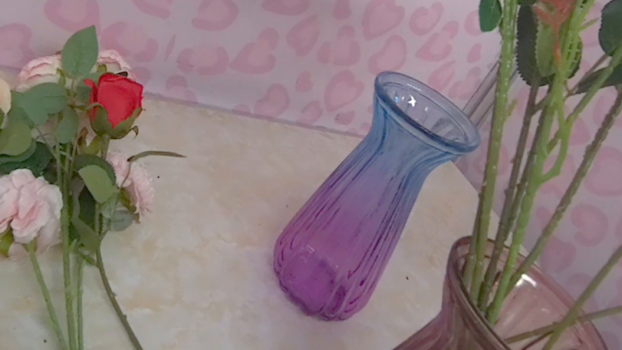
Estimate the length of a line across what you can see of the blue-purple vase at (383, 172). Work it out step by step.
Physical size ≈ 23.1 cm
Edges: (292, 301), (440, 93)
Size in pixels = sqrt((440 - 292)^2 + (301 - 93)^2) = 255 px
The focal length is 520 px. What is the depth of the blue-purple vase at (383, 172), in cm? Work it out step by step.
Distance from the camera = focal length * physical size / size in pixels = 520 * 23.1 / 255 = 47.1 cm
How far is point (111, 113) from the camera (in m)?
0.483
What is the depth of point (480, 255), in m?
0.302
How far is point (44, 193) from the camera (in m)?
0.428
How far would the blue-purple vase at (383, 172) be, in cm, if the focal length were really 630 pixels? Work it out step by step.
Distance from the camera = focal length * physical size / size in pixels = 630 * 23.1 / 255 = 57.1 cm
